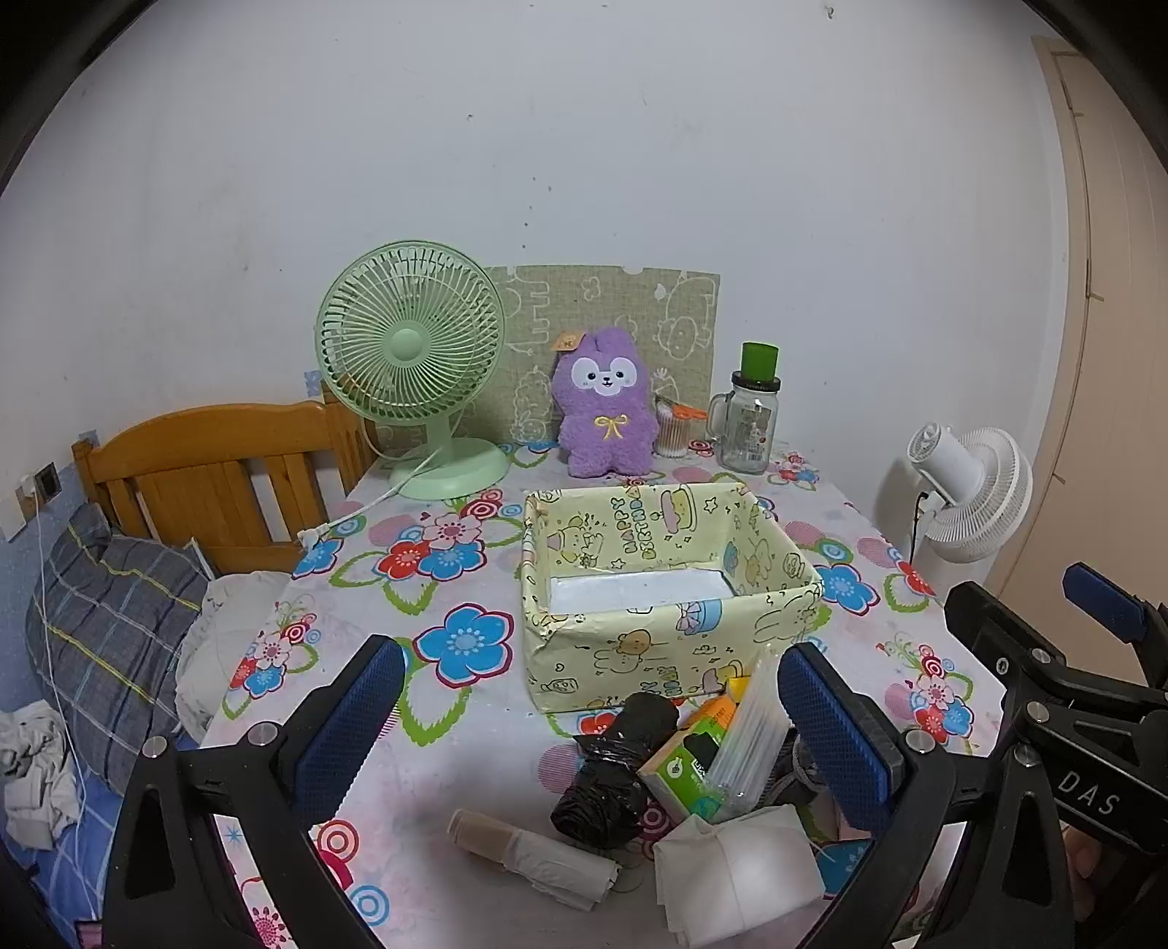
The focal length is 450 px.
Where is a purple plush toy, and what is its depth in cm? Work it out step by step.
Pixel: (601, 412)
Opposite edges: (559, 410), (651, 397)
Apparent size = √((651 - 559)² + (410 - 397)²) = 93 px
True size ≈ 13.0 cm
Distance = focal length × true size / apparent size = 450 × 13.0 / 93 = 62.9 cm
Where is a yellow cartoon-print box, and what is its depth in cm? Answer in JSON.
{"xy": [657, 576], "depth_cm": 41.8}
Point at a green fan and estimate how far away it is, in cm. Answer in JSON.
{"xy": [412, 364], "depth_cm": 43.3}
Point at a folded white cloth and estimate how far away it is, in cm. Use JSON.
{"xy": [738, 872], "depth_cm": 16.9}
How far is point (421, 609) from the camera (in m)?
0.385
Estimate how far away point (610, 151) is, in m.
0.506
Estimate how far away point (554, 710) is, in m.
0.295
